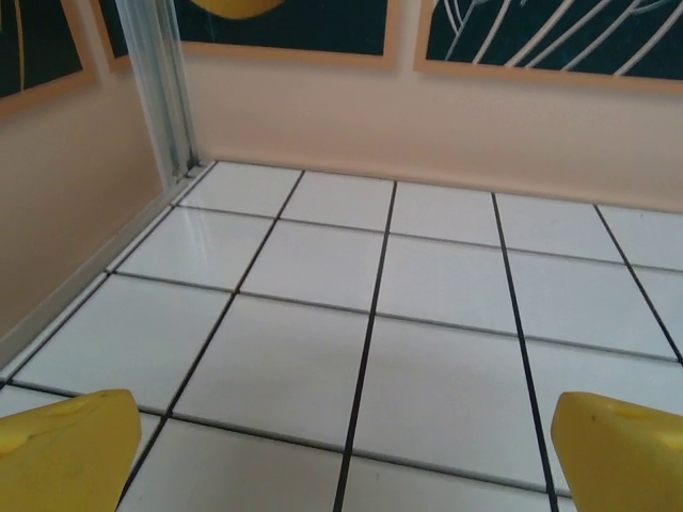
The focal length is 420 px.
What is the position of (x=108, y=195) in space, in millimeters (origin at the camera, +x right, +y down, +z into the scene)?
(-219, -59, 397)

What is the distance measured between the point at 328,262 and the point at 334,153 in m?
0.19

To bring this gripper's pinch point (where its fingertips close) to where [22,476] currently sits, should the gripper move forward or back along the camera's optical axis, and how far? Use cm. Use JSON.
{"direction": "back", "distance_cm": 3.1}

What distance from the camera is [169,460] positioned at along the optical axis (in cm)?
21.0

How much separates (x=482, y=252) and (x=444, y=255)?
0.04m

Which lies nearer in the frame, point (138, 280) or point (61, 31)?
point (138, 280)

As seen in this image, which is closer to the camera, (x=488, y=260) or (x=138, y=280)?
(x=138, y=280)

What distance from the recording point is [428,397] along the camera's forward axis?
9.58 inches

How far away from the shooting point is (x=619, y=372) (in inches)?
10.24

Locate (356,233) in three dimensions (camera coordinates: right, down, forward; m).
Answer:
(0.015, -0.022, 0.374)

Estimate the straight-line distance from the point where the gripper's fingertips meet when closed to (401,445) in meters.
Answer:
0.14

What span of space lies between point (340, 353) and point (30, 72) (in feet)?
1.03

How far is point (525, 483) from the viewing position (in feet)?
0.67

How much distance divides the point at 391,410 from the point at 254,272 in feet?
0.50

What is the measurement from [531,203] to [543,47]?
0.474 ft

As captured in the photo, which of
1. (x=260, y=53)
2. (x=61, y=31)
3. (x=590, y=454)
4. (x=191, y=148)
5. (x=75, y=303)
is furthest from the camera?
(x=191, y=148)

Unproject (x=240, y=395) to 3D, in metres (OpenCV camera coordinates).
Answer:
(-0.057, 0.078, 0.241)

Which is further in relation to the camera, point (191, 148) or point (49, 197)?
point (191, 148)

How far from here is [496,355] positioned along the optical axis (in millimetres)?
269

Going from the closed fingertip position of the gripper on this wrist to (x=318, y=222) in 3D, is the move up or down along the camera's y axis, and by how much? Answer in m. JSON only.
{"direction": "up", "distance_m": 0.067}

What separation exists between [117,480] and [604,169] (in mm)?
490

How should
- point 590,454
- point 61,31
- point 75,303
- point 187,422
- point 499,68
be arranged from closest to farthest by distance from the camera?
1. point 590,454
2. point 187,422
3. point 75,303
4. point 61,31
5. point 499,68

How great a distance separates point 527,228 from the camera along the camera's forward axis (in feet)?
1.27

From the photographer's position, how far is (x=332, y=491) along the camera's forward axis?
201mm

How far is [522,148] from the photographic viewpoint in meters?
0.44

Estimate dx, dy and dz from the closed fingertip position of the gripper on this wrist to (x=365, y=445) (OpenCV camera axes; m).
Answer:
(0.012, 0.063, 0.126)

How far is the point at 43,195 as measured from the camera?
0.33m
